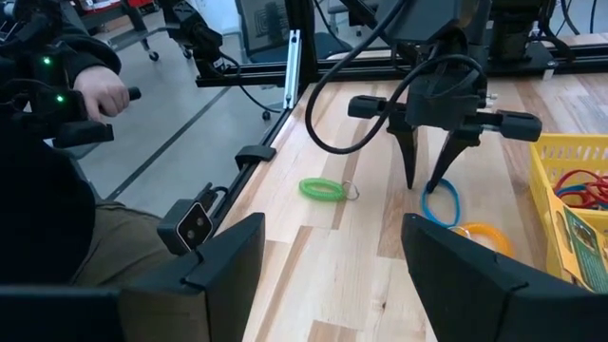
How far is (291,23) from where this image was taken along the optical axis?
0.58 meters

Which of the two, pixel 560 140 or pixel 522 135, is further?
pixel 560 140

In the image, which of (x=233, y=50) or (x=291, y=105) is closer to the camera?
(x=291, y=105)

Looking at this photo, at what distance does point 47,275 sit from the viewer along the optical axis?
0.42 meters

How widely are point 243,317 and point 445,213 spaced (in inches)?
11.60

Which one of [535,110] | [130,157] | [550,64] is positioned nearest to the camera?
[535,110]

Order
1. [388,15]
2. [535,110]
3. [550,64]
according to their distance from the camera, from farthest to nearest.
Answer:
1. [550,64]
2. [535,110]
3. [388,15]

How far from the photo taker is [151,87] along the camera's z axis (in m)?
3.32

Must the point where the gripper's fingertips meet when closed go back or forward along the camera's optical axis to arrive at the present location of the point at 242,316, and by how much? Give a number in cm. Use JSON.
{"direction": "back", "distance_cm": 2.7}

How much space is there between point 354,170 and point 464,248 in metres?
0.33

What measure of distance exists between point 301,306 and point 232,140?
2.01 m

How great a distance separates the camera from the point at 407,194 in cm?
35.7

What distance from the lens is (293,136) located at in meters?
0.50

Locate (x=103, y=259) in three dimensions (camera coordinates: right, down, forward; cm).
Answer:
(-32.6, 14.2, 49.7)

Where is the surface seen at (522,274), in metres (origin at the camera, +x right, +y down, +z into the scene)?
(0.045, 0.021, 0.063)

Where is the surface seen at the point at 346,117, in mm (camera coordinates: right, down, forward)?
(70, -91, 514)

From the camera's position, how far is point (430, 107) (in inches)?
10.23

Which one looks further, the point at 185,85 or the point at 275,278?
the point at 185,85

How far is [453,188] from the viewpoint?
0.35 meters

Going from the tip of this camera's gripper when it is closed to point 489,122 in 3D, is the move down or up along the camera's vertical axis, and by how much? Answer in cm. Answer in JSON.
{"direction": "up", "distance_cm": 6.6}

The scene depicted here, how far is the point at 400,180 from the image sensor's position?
0.38m

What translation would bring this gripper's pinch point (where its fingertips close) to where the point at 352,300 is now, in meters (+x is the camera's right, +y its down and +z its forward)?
(0.032, 0.094, 0.161)

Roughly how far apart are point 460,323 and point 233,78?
71.1cm

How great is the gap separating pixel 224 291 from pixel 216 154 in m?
2.09

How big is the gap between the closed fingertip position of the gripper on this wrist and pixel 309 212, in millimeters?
254

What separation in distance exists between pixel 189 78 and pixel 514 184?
11.465ft

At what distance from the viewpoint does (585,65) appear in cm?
48.9
